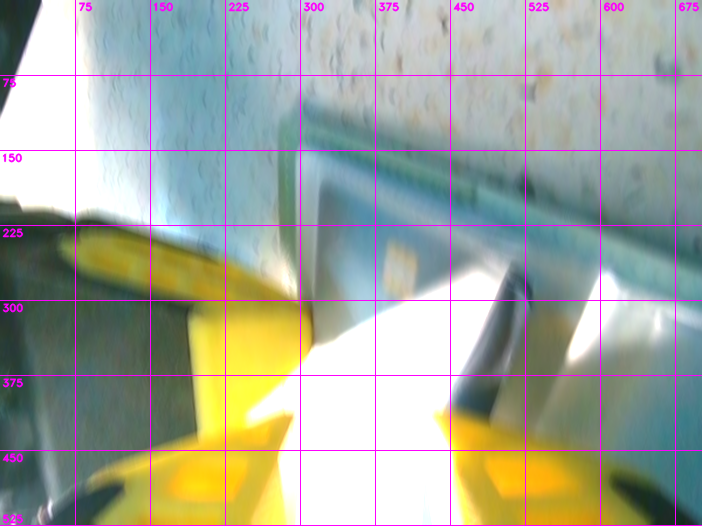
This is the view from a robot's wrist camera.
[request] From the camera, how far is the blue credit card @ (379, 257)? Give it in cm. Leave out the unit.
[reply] 10.3
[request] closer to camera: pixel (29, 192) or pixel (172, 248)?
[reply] pixel (172, 248)
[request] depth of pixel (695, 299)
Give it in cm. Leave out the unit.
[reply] 6.4
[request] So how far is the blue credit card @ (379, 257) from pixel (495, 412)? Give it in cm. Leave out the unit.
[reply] 4.0
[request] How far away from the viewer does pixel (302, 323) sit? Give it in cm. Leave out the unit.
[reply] 12.3
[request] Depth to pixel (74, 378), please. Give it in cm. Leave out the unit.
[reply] 9.4
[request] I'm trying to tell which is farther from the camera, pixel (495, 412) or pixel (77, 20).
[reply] pixel (77, 20)
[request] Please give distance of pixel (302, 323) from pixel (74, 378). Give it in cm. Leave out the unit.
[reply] 5.3
